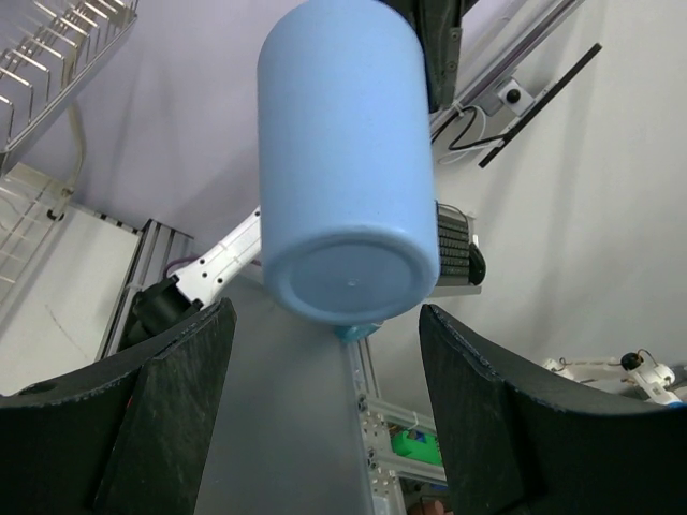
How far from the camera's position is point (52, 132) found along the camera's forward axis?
0.687 meters

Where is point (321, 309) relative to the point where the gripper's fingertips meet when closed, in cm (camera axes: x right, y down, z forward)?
(-0.2, 0.1, 0.7)

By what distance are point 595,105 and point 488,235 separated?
1.242ft

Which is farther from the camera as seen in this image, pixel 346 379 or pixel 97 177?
pixel 346 379

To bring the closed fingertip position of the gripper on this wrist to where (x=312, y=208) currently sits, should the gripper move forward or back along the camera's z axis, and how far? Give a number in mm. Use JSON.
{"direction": "back", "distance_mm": 20}

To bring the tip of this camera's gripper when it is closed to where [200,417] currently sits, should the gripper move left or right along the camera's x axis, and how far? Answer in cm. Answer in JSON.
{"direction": "left", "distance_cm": 3.4}

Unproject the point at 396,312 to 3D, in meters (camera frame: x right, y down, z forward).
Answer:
(0.021, 0.020, 0.159)

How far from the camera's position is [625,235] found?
46.33 inches

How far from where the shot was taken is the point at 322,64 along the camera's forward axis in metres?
0.160

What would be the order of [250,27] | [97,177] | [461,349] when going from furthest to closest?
[97,177] > [250,27] > [461,349]

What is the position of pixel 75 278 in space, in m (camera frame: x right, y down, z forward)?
(-0.417, 0.028, 0.652)

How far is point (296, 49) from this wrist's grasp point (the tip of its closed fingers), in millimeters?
106

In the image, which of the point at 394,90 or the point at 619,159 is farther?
the point at 619,159

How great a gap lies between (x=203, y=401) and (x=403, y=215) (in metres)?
0.080

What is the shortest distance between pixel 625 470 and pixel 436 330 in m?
0.080

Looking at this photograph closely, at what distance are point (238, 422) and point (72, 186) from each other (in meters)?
0.461

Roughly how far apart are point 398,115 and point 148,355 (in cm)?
11.4

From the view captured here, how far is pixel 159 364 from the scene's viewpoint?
0.091 metres

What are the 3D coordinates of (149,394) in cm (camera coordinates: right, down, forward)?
(-4.0, 2.8, 8.6)

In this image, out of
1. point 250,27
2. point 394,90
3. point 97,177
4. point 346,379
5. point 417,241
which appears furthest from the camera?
point 346,379

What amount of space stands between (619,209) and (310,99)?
4.003ft

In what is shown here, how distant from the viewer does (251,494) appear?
61.8 centimetres

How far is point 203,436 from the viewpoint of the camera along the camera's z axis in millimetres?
119

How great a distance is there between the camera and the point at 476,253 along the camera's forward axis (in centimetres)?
101.7

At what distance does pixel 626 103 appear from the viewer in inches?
35.65

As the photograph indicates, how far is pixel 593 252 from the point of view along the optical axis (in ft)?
3.965

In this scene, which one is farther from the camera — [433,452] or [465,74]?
[433,452]
